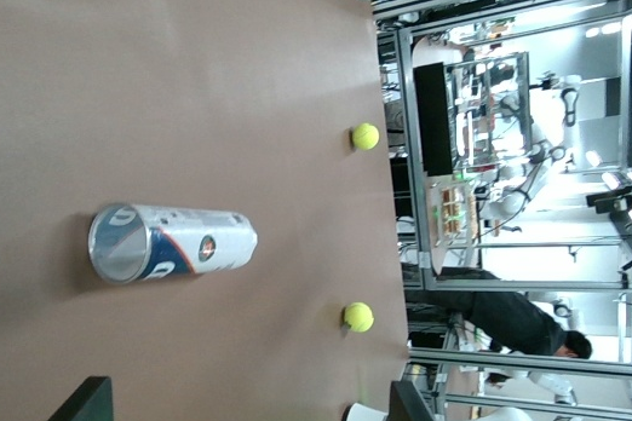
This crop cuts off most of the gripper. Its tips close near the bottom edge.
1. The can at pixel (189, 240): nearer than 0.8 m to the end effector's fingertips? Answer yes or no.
Yes
